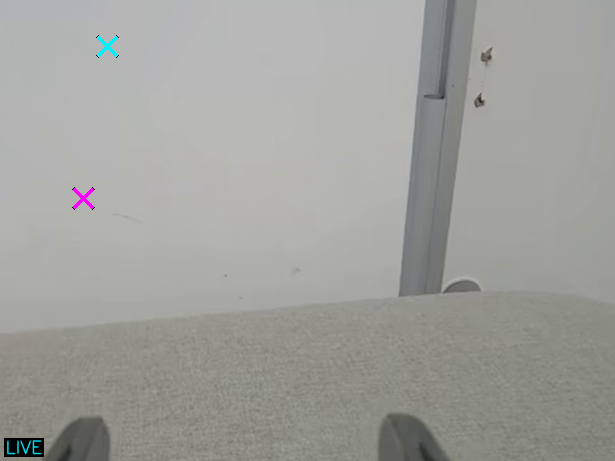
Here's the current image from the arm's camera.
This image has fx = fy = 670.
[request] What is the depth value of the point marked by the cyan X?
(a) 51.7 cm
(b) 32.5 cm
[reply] (a) 51.7 cm
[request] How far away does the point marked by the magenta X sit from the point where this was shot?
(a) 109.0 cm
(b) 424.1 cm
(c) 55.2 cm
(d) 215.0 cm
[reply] (c) 55.2 cm
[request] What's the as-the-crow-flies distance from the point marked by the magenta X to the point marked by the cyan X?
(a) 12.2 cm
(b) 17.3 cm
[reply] (a) 12.2 cm
